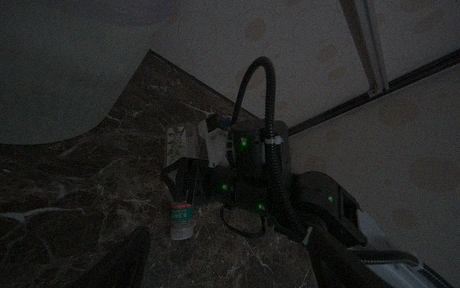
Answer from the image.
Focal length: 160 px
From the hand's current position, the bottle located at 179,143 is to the left.
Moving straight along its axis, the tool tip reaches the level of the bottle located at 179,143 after 0.246 m.
